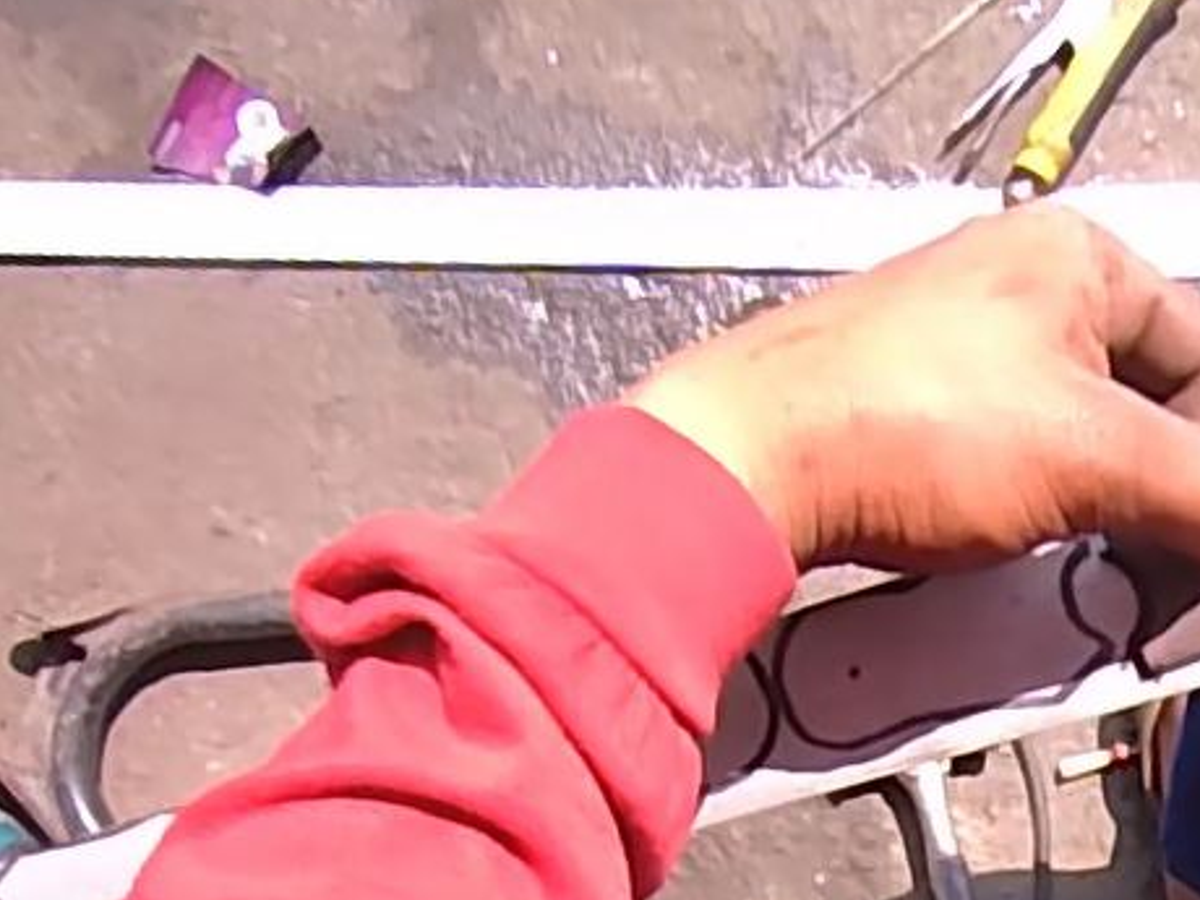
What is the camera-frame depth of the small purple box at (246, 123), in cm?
73.4
